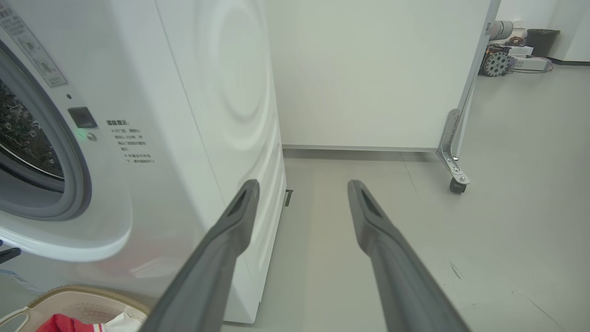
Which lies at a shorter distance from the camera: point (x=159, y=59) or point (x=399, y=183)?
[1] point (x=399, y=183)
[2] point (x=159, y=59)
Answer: [2]
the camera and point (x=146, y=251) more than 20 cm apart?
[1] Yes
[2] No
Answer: [1]
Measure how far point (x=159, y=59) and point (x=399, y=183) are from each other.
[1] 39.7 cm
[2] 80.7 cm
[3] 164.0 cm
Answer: [2]
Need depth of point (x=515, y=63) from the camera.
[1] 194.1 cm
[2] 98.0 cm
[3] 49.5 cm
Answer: [1]
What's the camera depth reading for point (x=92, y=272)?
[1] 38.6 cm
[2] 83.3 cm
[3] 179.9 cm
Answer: [1]
